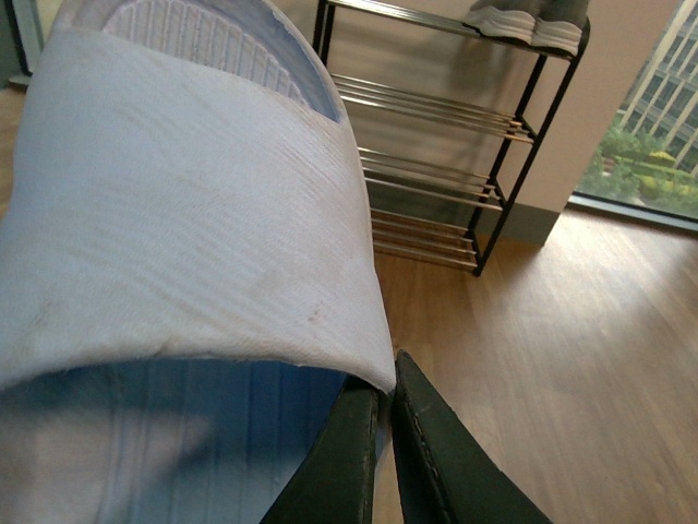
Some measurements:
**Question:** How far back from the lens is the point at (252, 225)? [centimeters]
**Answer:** 7.8

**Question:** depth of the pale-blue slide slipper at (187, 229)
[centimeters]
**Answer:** 7.2

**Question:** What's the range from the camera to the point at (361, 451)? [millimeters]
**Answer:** 67

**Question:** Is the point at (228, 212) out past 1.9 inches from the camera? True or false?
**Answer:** True.

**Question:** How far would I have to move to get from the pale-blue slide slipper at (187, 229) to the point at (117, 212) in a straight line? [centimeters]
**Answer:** 1.2

